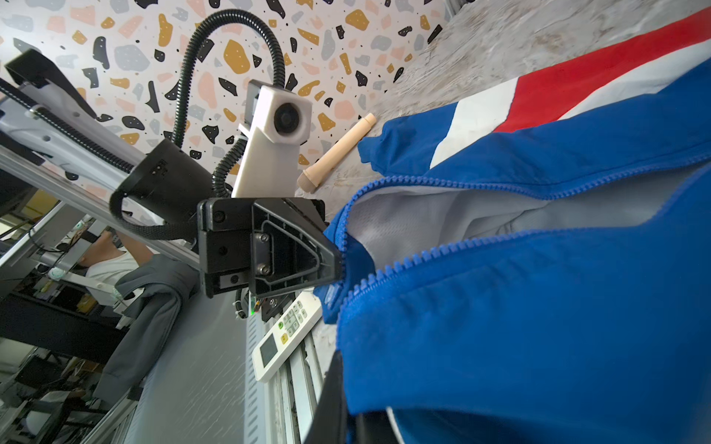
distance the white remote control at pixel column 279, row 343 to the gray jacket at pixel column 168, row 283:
51cm
